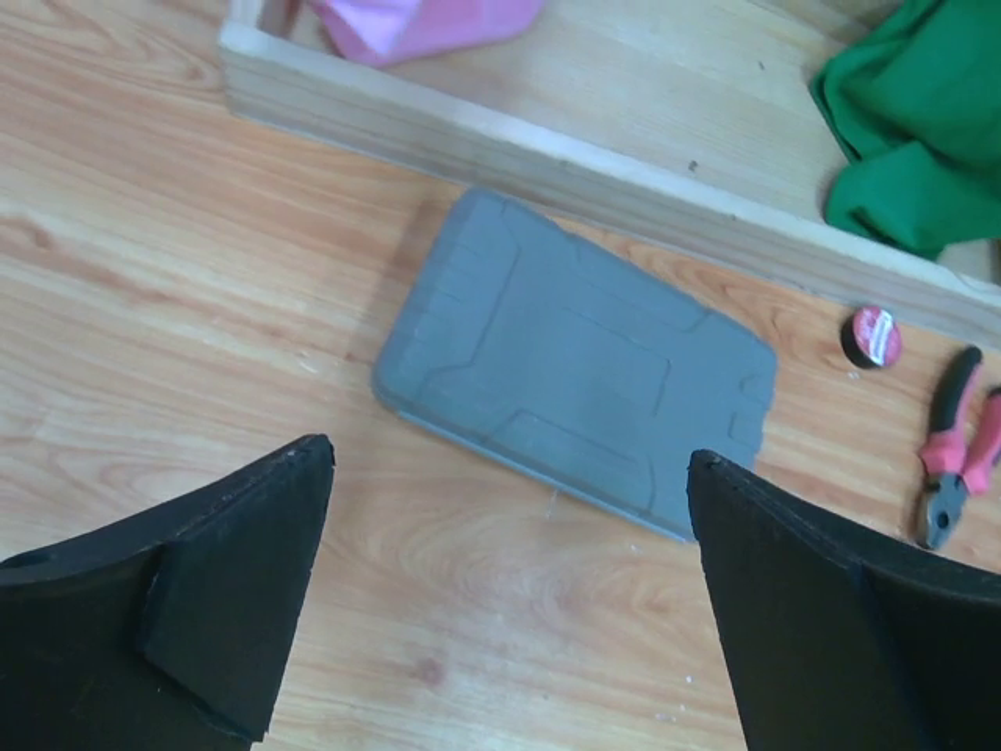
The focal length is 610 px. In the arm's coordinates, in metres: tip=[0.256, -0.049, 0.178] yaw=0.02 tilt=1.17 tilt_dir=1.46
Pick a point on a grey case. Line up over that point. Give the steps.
Grey case: at (537, 351)
Spot straight below the gripper: (406, 504)
Error right in the image ≈ 0.049 m
Error up in the image ≈ 0.071 m
Image right, in the arm's axes = (cos(yaw), sin(yaw)) = (cos(0.02), sin(0.02)) = (1.000, 0.020)
Image up, in the arm's axes = (-sin(yaw), cos(yaw)) = (-0.020, 1.000)
Move = error right · image right + error up · image up = 0.049 · (1.000, 0.020) + 0.071 · (-0.020, 1.000) = (0.048, 0.072) m
New position = tip + move = (0.256, -0.049) + (0.048, 0.072) = (0.304, 0.023) m
Distance to move = √(0.048² + 0.072²) = 0.087 m
Lined up already (within 0.02 m)? 0.087 ≥ 0.02, so no
